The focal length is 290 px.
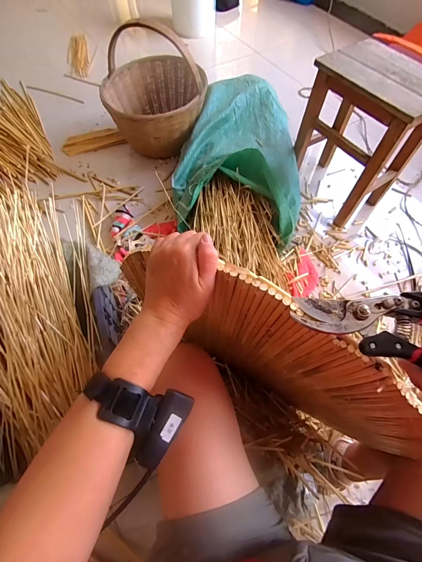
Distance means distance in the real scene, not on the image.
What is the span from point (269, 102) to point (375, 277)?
2.651 ft

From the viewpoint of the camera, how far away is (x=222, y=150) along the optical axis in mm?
1091

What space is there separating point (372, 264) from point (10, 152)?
5.168ft

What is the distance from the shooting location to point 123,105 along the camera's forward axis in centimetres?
130.7

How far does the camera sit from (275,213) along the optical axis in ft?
3.20

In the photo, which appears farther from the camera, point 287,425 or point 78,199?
point 78,199

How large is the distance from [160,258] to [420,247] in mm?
1174

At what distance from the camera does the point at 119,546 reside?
67.2 centimetres

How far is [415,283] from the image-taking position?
1.02 m

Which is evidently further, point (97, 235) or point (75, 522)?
point (97, 235)

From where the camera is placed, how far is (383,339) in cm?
25.8

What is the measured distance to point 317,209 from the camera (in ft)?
3.83

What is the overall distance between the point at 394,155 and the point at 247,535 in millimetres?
1169

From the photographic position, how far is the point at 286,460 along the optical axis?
61.6cm

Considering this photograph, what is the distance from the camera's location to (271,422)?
26.82 inches

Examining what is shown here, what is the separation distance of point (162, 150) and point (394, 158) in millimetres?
874

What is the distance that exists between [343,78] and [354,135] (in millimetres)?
718

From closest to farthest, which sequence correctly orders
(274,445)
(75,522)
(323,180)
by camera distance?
(75,522)
(274,445)
(323,180)

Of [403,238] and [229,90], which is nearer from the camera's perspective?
[403,238]

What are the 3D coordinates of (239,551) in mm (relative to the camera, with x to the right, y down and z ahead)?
(38, 352, 380)

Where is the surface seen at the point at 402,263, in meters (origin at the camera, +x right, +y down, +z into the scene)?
(0.691, -0.063, 1.055)

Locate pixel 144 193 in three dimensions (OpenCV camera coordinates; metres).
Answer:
(-0.278, -0.363, 1.215)

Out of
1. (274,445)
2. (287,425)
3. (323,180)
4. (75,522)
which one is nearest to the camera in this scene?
(75,522)
